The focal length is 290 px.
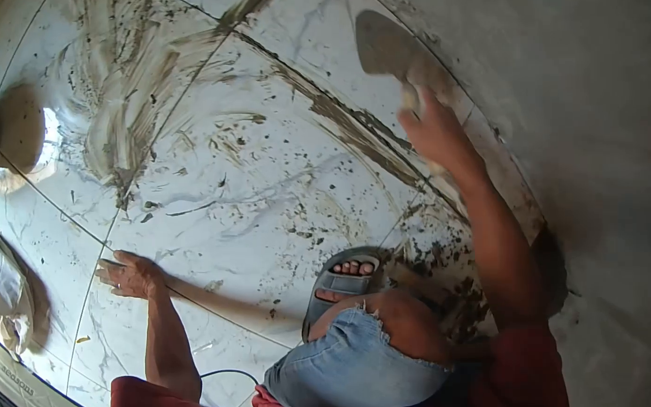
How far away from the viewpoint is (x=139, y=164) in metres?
0.46

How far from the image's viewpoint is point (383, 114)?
548 millimetres

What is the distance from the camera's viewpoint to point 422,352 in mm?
208

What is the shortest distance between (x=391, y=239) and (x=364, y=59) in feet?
1.27

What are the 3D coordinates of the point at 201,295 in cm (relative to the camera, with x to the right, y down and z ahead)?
(-26.4, 19.7, 55.5)

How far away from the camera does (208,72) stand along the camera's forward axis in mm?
455

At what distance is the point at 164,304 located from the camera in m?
0.44

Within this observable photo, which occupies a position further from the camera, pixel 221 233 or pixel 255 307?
pixel 255 307

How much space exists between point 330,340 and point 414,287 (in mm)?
453

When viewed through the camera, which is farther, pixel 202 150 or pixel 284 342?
pixel 284 342

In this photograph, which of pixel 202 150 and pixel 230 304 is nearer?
pixel 202 150

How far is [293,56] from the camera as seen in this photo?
0.48 m

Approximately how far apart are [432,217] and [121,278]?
0.69m

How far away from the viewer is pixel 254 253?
0.56 metres

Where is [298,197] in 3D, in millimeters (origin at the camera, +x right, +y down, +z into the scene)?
(-52, -12, 551)

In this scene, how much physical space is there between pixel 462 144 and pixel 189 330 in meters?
0.65

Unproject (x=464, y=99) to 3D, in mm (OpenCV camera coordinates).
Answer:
(324, -240, 582)

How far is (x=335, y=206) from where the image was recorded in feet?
1.89

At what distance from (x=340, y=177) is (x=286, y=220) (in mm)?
135

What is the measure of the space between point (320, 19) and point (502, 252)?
49.7cm

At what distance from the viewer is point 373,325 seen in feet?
0.77
